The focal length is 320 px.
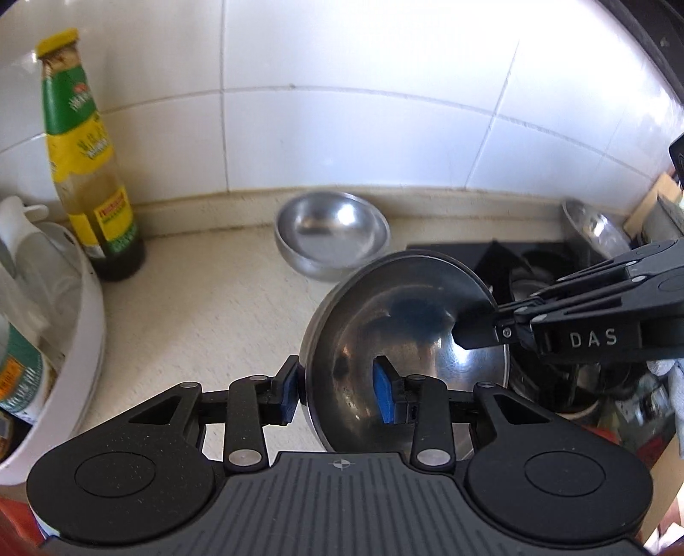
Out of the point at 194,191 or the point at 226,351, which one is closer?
the point at 226,351

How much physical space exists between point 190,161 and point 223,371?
22.5cm

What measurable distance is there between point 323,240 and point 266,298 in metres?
0.086

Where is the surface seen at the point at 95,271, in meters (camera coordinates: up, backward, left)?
(0.019, -0.269, 0.264)

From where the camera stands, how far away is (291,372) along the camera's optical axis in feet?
0.401

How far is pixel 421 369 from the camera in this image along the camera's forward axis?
166mm

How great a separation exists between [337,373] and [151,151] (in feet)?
1.003

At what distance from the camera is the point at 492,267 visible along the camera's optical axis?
12.91 inches

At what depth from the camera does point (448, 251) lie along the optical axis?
1.279 feet

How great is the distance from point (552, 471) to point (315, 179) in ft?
1.211

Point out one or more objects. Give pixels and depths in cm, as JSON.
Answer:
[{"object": "round white rack", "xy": [85, 325], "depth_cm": 20.5}, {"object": "beige tabletop", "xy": [205, 316], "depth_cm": 28.8}, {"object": "sauce bottle", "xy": [87, 171], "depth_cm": 19.6}, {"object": "white tiled wall", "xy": [363, 128], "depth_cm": 32.8}]

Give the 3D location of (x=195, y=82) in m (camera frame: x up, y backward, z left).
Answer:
(0.200, -0.238, 0.141)

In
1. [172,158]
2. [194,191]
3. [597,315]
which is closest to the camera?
[597,315]

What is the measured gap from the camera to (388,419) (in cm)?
10.7

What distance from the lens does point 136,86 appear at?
0.217m

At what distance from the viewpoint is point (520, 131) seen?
14.21 inches

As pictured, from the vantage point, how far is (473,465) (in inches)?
2.15

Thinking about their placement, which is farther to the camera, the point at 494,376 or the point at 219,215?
the point at 219,215
